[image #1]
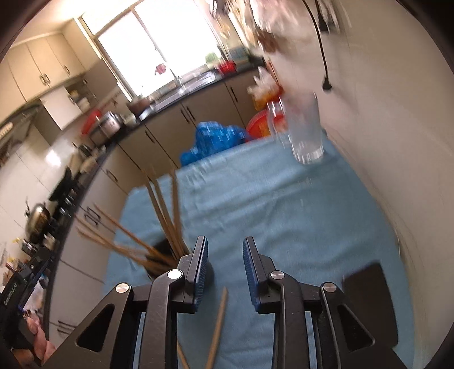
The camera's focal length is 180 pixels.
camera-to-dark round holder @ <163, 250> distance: 10.6 inches
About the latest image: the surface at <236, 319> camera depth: 9.1 inches
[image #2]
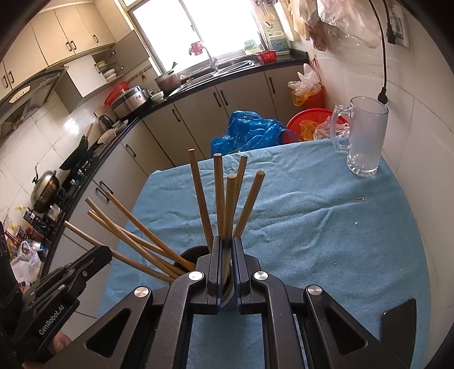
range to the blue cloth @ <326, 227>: 10.1 inches
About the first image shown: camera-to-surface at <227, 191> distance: 16.6 inches
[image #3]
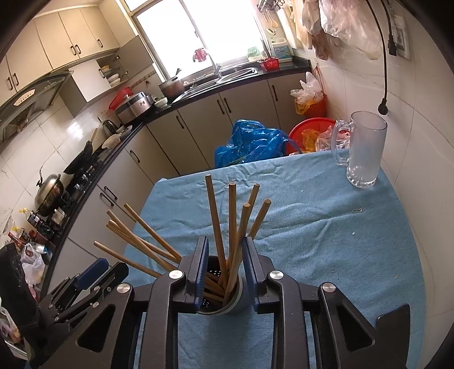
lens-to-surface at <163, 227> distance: 17.3 inches
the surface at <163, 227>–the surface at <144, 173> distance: 41.1 inches
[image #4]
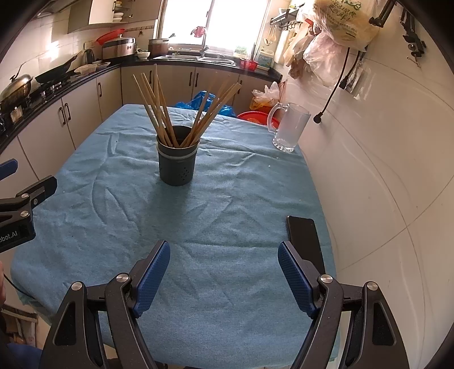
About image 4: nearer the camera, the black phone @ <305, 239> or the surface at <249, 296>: the surface at <249, 296>
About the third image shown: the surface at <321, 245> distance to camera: 10.4 inches
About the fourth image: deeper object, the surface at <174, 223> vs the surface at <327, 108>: the surface at <327, 108>
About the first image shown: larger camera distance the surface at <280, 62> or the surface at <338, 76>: the surface at <280, 62>
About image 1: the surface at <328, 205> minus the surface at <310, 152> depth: -2.9 inches
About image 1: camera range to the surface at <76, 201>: 33.7 inches
